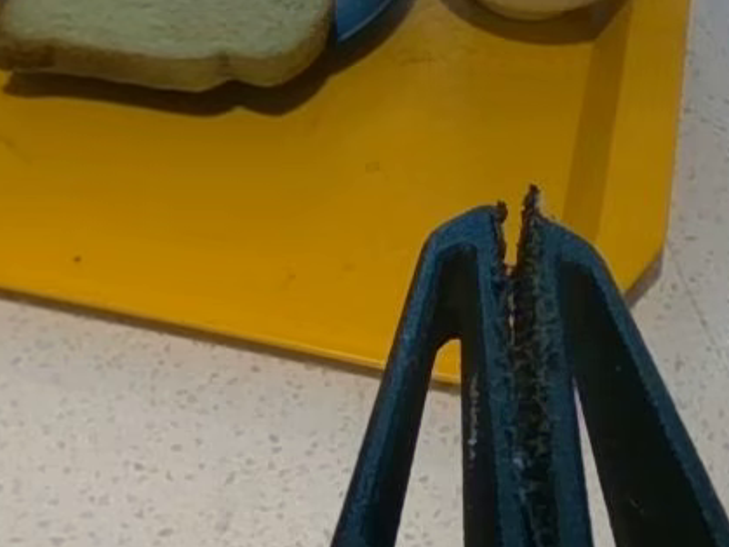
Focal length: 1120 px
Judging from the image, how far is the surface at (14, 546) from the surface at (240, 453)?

It's about 8 cm.

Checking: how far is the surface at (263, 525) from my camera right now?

It's roughly 37 cm from the lens.

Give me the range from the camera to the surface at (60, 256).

Estimated at 43 cm.

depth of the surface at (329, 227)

Roughly 44 cm from the viewpoint.

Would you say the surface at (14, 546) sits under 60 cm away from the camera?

Yes.

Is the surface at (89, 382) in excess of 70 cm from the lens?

No.

